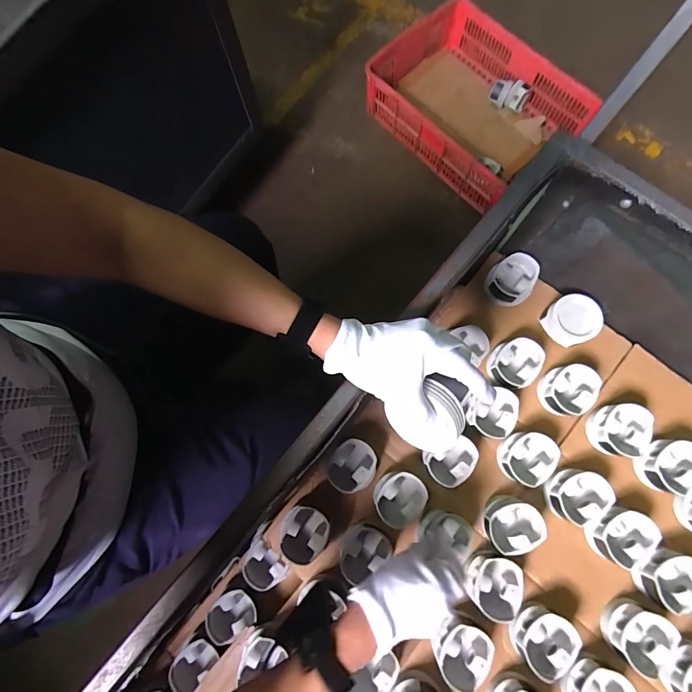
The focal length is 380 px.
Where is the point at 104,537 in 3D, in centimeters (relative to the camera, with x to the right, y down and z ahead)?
(-27.2, 21.6, 42.3)

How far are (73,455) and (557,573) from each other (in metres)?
0.65

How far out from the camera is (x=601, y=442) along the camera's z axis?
1.838 feet

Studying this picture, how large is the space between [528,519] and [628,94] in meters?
0.56

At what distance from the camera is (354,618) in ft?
1.27

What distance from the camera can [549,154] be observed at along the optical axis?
435mm

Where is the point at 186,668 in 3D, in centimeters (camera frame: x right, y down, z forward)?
(-23.5, 47.5, 55.2)

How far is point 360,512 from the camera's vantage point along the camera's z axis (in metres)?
0.57

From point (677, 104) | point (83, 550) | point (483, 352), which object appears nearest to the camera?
point (83, 550)

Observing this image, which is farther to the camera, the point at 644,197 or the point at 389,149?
the point at 389,149

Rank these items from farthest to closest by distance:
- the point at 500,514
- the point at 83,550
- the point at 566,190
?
1. the point at 500,514
2. the point at 566,190
3. the point at 83,550

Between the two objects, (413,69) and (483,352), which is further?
(413,69)

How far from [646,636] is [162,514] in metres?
0.66

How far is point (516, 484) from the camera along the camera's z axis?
576mm

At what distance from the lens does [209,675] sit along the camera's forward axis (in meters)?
0.53

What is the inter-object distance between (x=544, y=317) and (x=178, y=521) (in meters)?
0.62

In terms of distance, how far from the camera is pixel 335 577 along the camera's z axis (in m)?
0.55

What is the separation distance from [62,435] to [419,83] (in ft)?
4.70

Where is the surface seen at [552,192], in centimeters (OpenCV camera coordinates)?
(27.5, -20.4, 50.0)

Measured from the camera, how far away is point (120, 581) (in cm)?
44.5

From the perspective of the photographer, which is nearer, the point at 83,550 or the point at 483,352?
the point at 83,550

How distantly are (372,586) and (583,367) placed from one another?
437 millimetres

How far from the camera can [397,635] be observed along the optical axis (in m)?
0.40
